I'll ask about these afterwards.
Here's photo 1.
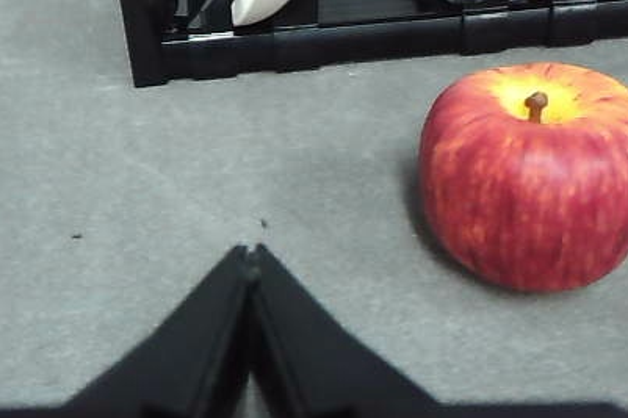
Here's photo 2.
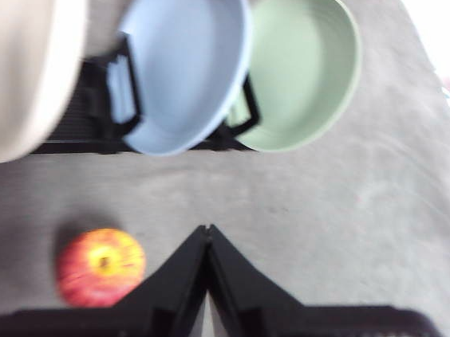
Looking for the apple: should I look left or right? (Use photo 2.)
Left

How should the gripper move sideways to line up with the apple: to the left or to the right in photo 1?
Right

